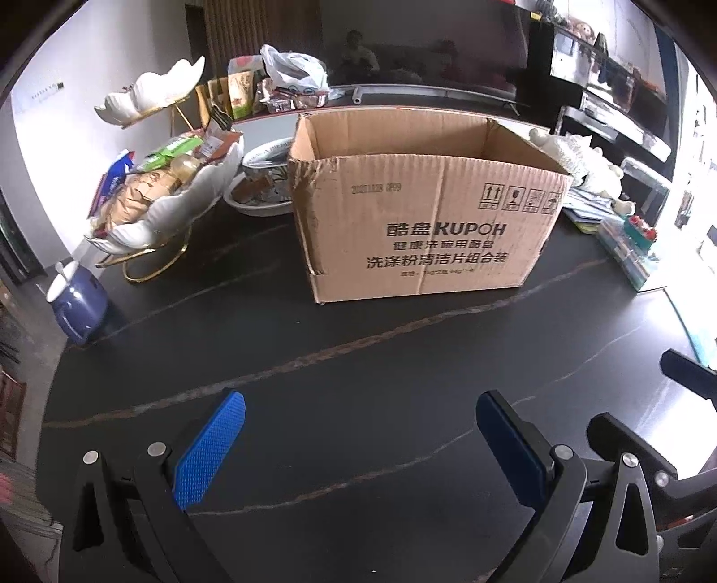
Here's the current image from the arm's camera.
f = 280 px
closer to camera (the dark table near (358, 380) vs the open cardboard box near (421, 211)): The open cardboard box
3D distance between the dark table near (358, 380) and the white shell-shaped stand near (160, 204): 0.27 meters
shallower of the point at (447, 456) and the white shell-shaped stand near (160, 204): The point at (447, 456)
